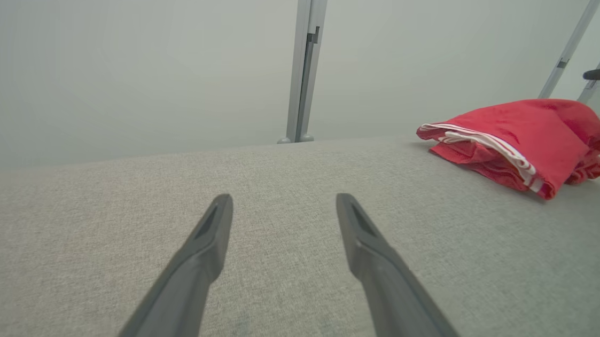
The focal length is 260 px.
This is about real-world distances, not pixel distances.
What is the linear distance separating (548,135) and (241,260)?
0.391 m

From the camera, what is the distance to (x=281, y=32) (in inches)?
21.44

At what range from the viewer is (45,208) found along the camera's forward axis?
8.52 inches

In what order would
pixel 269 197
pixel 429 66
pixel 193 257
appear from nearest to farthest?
pixel 193 257 < pixel 269 197 < pixel 429 66

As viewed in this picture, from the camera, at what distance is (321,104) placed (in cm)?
68.8

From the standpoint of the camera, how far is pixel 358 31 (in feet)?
1.994

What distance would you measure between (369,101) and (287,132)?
24.6 centimetres

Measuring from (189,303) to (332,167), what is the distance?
10.24 inches

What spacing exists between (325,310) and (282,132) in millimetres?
552

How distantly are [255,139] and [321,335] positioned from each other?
55.2 centimetres

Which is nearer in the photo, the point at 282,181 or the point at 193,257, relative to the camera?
the point at 193,257

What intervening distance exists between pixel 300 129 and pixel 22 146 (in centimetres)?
58.6

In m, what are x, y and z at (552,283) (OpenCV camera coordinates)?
(0.192, 0.087, 0.200)

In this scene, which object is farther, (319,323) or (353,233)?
(319,323)

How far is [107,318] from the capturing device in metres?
0.143

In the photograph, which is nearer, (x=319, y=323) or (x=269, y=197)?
(x=319, y=323)

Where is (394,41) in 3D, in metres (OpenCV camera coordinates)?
(0.233, -0.313, 0.653)

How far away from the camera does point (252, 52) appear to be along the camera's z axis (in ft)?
1.786

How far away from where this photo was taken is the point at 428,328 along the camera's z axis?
57 millimetres

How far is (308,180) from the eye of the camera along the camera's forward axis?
11.17 inches

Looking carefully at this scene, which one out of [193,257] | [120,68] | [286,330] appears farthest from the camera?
[120,68]

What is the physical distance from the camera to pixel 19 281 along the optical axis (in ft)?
0.506

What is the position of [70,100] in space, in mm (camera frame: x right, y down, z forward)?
(-428, -128, 463)
